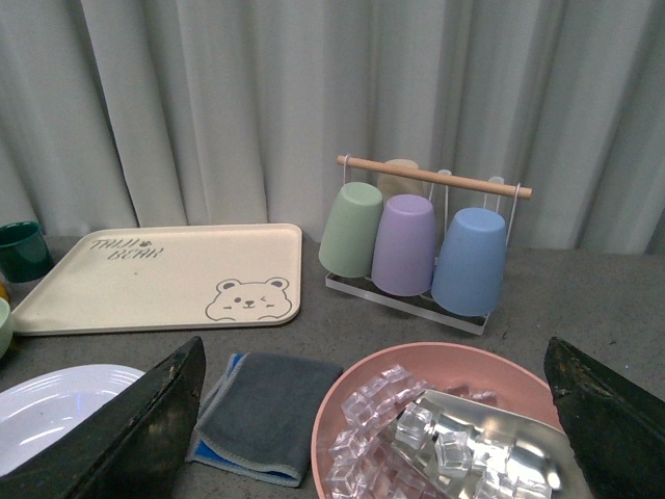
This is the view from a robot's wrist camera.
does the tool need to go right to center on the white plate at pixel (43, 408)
Nope
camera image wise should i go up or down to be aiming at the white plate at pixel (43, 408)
down
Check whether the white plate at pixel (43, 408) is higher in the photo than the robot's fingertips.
Nope
